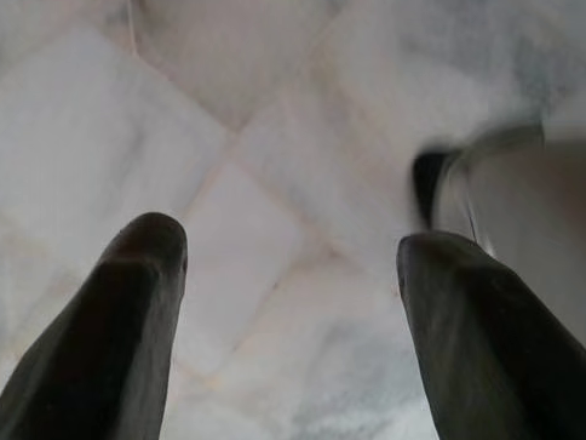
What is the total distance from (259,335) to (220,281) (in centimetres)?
8.6

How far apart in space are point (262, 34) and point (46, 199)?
1.179 ft

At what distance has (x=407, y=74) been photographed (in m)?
0.61

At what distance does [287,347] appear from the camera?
0.65 meters

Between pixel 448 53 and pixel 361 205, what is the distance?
0.21 metres

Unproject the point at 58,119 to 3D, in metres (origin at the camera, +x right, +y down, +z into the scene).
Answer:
(-0.310, -0.133, 0.637)

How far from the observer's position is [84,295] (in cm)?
6.6

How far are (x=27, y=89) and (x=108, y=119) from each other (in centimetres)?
12.0

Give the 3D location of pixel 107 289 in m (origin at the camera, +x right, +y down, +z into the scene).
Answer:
(-0.026, 0.010, 0.067)

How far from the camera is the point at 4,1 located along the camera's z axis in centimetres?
62.5

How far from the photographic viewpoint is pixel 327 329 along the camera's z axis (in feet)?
2.12

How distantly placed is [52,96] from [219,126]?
22.9 centimetres

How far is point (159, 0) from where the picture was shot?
24.09 inches

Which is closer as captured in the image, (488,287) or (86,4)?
(488,287)

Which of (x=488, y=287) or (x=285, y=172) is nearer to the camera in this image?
(x=488, y=287)

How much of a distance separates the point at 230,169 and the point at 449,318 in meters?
0.57

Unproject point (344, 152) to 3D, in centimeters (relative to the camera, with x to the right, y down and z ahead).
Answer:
(6.3, -8.4, 62.0)

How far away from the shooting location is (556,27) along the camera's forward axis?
592mm

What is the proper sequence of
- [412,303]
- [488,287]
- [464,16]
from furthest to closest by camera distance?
[464,16]
[412,303]
[488,287]

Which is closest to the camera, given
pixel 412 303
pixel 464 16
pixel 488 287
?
pixel 488 287

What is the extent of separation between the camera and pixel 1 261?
2.186ft

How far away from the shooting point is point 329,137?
61.9 cm
